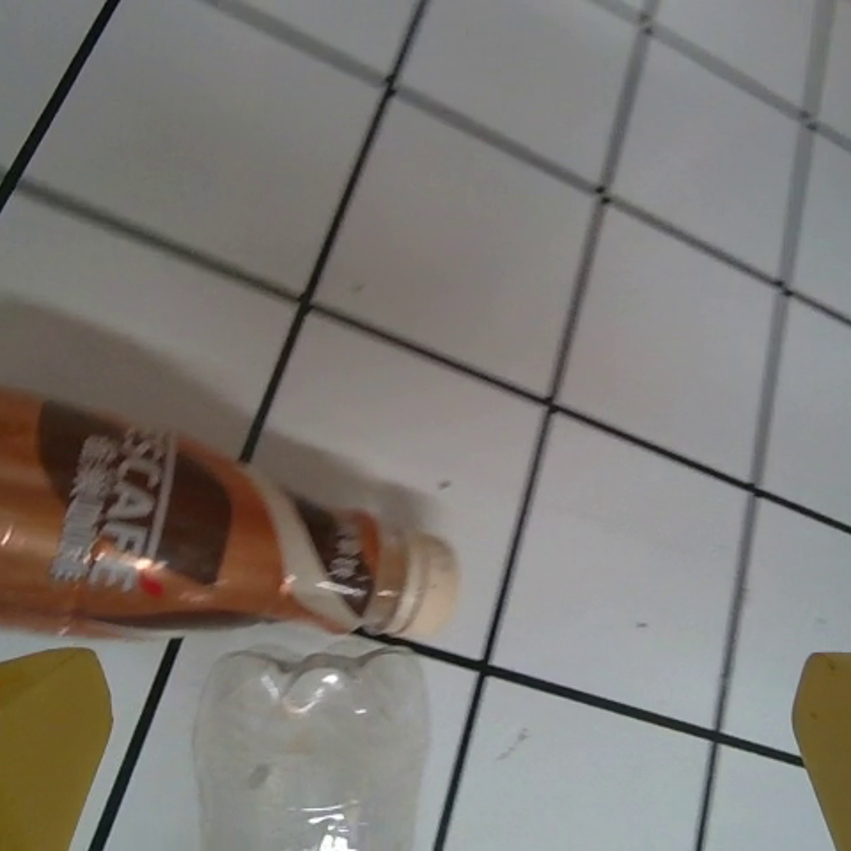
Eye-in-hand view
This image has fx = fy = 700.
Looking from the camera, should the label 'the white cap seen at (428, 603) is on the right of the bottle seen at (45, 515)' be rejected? No.
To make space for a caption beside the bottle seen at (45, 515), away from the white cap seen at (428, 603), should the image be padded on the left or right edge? Left.
